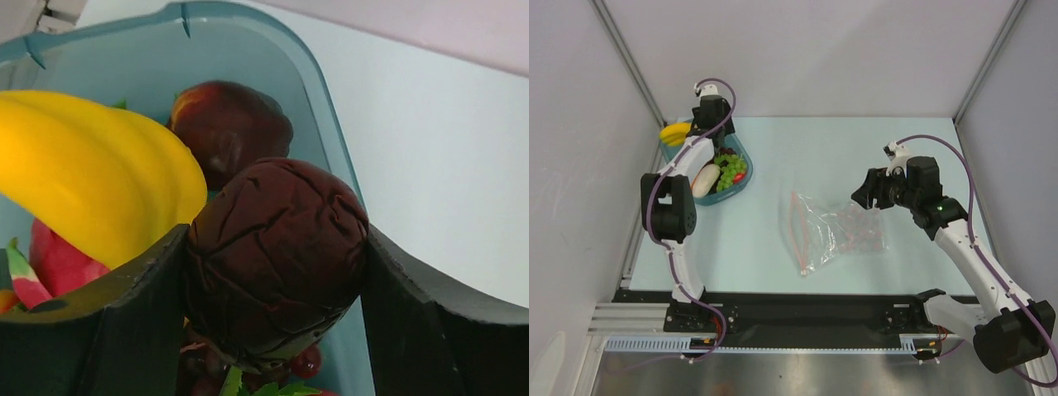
- Pick the farther one: the spot at column 436, row 155 or the banana at column 71, row 169.
[A] the spot at column 436, row 155
[B] the banana at column 71, row 169
- [A]
- Pick the farther one: the spot at column 207, row 350 or the spot at column 446, row 395.
[A] the spot at column 207, row 350
[B] the spot at column 446, row 395
- [A]
- Pick the farther one: the tray at column 260, row 30 or the spot at column 225, row 203.
[A] the spot at column 225, row 203
[B] the tray at column 260, row 30
- [B]
- Pick the farther one: the dark red fruit at column 230, row 125 or the spot at column 83, row 163.
[A] the dark red fruit at column 230, row 125
[B] the spot at column 83, row 163
- [A]
- Pick the farther one: the spot at column 258, row 291 or the spot at column 500, row 145.
[A] the spot at column 258, row 291
[B] the spot at column 500, row 145
- [B]
- How far is the banana at column 71, row 169 away from the tray at column 260, row 30?
[A] 25.9 cm
[B] 43.6 cm
[C] 15.4 cm
[D] 73.3 cm
- [C]
